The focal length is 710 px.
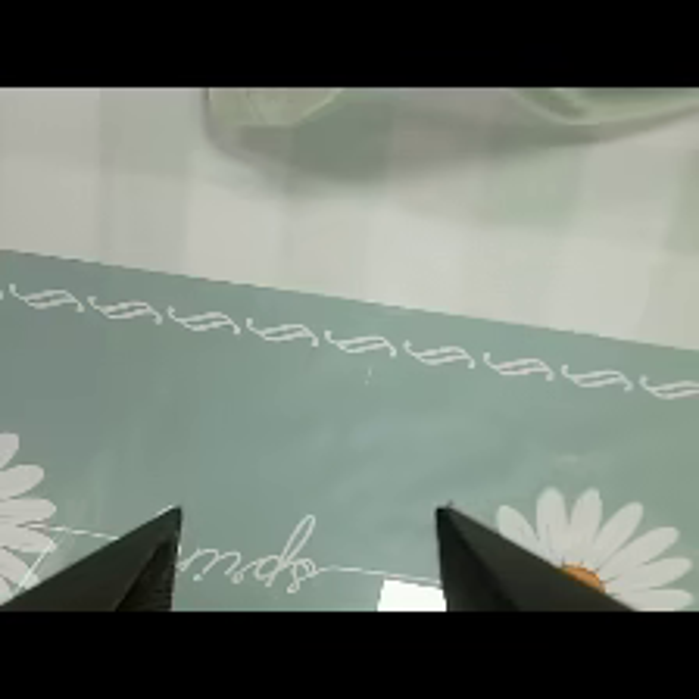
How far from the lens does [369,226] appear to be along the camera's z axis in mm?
305

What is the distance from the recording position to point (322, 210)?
11.94 inches

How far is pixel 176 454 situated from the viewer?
0.34m

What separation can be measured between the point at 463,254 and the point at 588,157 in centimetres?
6.1

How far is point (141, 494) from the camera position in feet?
1.16

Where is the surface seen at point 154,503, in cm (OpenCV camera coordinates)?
(-7.3, 5.7, 35.3)

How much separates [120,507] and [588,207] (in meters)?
0.26

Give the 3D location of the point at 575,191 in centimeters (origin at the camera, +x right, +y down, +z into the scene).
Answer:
(11.3, -8.2, 29.7)

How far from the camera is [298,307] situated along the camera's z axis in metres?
0.32

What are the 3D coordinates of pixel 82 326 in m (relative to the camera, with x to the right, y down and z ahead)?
(-0.100, -0.029, 0.325)

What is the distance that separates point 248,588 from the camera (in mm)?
366

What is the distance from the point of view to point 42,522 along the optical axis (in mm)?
360

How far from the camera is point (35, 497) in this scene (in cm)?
35.6

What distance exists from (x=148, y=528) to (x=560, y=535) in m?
0.24

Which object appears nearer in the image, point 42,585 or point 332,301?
point 42,585

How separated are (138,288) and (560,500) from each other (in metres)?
0.22

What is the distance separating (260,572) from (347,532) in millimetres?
50

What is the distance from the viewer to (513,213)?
0.30m

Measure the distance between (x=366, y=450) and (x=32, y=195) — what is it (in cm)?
18.7

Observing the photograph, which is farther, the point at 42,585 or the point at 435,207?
the point at 435,207
